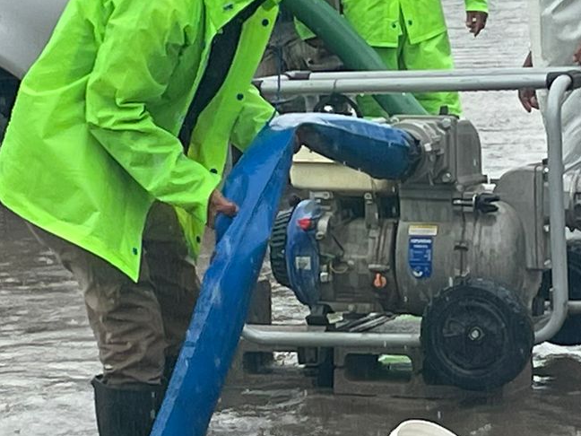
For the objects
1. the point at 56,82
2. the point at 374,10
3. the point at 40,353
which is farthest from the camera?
the point at 374,10

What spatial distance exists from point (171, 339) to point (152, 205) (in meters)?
0.45

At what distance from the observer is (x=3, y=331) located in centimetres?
741

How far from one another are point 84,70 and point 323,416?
133cm

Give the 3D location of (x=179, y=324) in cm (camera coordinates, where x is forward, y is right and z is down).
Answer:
(599, -29, 28)

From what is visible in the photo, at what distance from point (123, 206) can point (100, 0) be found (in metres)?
0.50

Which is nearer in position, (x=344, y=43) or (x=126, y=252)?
(x=126, y=252)

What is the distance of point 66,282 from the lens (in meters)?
8.15

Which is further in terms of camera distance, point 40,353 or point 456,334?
point 40,353

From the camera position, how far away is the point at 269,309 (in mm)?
6679

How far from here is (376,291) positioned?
6.29 meters

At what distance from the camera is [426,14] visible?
29.8 ft

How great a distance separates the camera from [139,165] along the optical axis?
208 inches

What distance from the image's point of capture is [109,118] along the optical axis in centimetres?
524

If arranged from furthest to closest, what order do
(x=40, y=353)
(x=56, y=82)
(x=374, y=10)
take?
(x=374, y=10), (x=40, y=353), (x=56, y=82)

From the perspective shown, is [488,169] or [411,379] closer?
[411,379]

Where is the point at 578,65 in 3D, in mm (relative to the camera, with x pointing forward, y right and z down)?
(6451, 814, -430)

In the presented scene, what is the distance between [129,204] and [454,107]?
354 centimetres

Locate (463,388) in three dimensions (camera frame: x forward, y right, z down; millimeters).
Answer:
(6059, 458, 452)

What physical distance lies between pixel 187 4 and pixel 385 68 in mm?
3573

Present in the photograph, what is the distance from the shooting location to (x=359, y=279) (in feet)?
20.7

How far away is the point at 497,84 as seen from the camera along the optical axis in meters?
6.18

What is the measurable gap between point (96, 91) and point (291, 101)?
2259 millimetres
